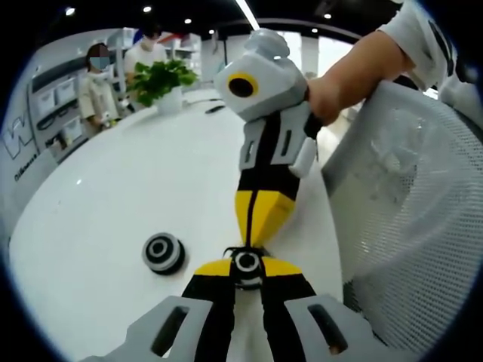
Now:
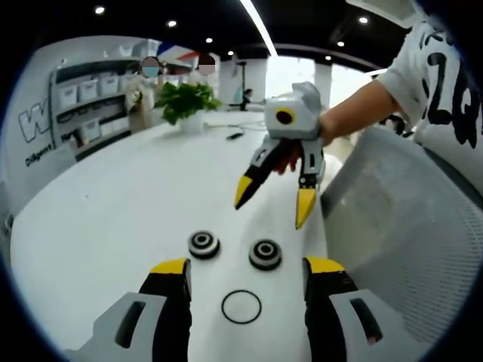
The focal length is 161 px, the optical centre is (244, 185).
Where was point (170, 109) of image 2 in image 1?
[144, 91]
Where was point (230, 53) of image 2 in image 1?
[211, 31]
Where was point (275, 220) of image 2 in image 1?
hidden
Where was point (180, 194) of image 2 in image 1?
[145, 184]
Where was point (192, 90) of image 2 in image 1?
[166, 66]
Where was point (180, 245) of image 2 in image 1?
[140, 253]
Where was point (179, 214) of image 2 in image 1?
[141, 210]
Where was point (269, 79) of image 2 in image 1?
hidden
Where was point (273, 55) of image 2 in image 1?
[256, 30]
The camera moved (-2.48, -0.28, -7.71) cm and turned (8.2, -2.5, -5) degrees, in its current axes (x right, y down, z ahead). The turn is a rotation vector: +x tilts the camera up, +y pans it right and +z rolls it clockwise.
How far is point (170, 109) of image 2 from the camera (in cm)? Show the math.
Same point in image 1: (144, 91)
Lens distortion: too large to triangulate
Depth by eye ≈ 68.9 cm
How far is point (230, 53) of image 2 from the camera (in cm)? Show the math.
Same point in image 1: (211, 31)
Lens distortion: too large to triangulate
Depth by eye ≈ 386.0 cm
